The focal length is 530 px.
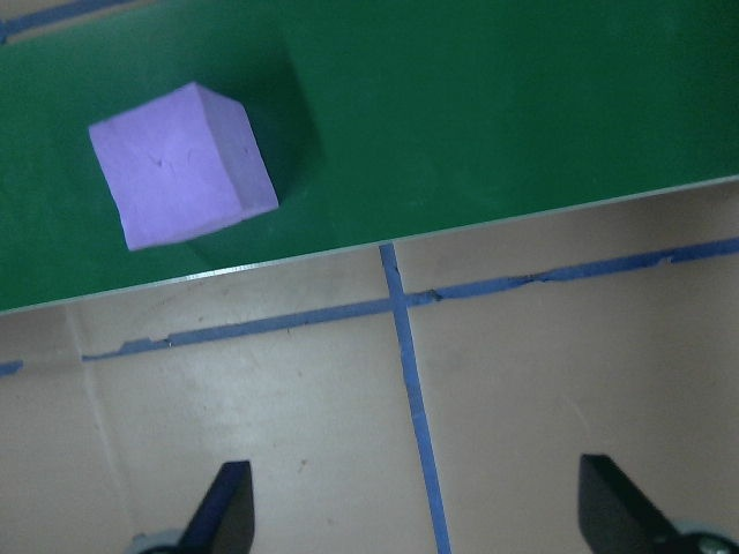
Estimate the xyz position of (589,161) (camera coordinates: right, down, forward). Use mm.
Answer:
(112, -60, 278)

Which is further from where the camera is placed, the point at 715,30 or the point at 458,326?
the point at 458,326

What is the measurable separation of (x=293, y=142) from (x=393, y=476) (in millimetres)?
258

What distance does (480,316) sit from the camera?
376 mm

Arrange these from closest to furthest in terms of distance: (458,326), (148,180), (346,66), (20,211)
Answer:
(148,180)
(346,66)
(20,211)
(458,326)

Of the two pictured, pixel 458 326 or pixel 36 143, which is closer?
pixel 36 143

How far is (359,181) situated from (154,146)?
105 millimetres

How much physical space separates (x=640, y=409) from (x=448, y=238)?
0.593 feet

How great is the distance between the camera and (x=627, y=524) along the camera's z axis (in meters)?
0.117

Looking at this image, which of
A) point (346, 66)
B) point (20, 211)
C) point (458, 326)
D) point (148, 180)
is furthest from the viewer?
point (458, 326)

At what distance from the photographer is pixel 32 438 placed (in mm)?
436

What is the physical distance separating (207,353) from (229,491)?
29.2 centimetres

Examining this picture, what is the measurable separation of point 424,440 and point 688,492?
0.192m

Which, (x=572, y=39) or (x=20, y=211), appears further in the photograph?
(x=20, y=211)

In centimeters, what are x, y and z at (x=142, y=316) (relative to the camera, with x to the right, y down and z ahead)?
(-17.6, 3.1, 40.5)

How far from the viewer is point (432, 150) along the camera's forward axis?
0.941 feet

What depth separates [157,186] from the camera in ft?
0.843

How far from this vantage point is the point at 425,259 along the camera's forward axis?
0.373 meters

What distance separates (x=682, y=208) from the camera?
1.140 ft

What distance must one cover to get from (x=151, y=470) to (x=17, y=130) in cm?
27.0

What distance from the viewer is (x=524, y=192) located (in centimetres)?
28.4

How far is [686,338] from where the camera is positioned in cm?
36.2

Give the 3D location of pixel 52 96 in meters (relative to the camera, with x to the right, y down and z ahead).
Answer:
(-0.185, -0.103, 0.305)
